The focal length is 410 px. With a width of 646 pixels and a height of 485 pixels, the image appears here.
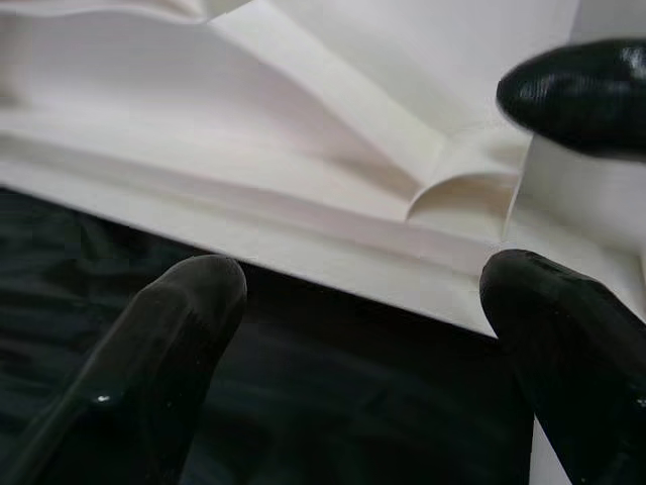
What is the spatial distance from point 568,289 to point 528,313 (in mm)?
10

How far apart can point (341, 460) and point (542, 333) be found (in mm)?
145

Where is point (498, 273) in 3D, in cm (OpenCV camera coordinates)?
(3.9, 0.7, 9.3)

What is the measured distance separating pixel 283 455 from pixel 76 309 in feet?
0.56

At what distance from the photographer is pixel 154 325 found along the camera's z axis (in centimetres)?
6.3

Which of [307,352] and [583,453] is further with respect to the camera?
[307,352]

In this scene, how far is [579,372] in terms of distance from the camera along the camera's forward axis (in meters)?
0.07

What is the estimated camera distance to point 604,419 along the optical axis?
0.197 feet

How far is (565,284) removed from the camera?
0.07 meters

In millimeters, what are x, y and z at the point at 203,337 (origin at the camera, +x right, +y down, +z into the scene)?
(-22, 17, 72)

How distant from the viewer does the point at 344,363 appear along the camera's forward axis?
0.715 ft

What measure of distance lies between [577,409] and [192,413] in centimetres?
6.3

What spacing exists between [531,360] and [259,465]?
0.515 feet

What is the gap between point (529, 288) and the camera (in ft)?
0.26

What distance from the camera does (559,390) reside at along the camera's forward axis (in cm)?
7.0

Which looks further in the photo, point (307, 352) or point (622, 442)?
point (307, 352)

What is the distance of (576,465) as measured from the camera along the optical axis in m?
0.07

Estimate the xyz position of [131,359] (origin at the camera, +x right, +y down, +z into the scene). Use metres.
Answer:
(-0.028, 0.017, 0.058)

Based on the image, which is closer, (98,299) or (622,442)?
(622,442)

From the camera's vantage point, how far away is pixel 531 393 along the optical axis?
7.9 centimetres
